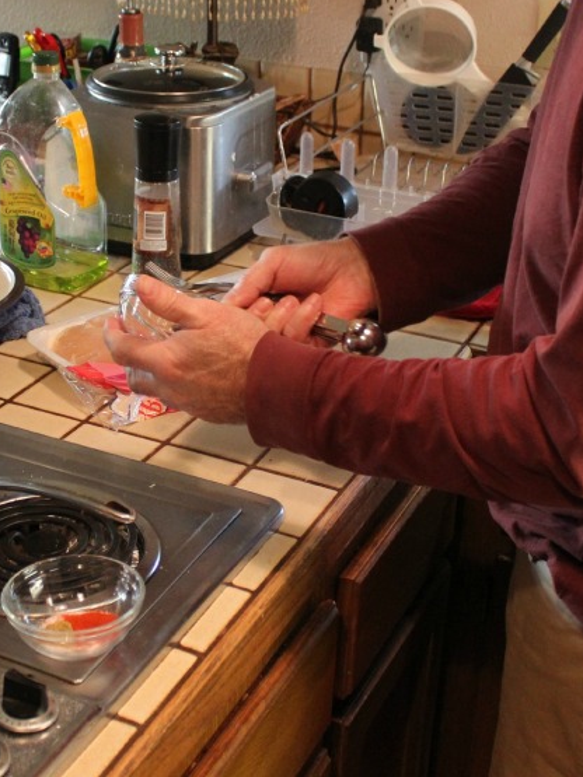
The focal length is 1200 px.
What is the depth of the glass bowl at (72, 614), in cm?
87.5
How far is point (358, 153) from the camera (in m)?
1.748
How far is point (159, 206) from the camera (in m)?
1.379
